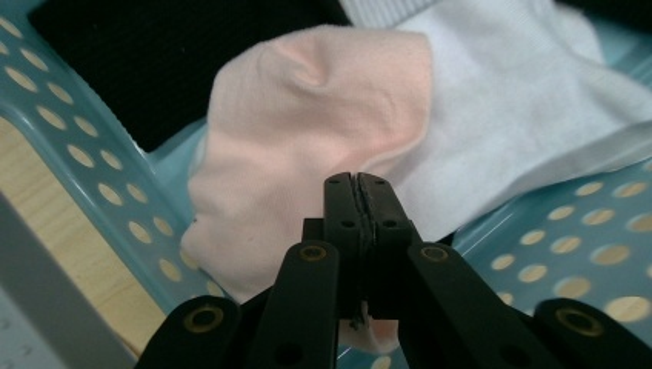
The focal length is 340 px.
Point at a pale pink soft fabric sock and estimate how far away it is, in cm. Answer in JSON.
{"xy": [320, 111], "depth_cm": 9.9}
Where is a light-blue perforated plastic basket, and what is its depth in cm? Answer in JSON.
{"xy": [560, 245], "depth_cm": 11.4}
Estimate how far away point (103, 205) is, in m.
0.098
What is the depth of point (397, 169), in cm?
12.3
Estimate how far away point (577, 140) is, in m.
0.122
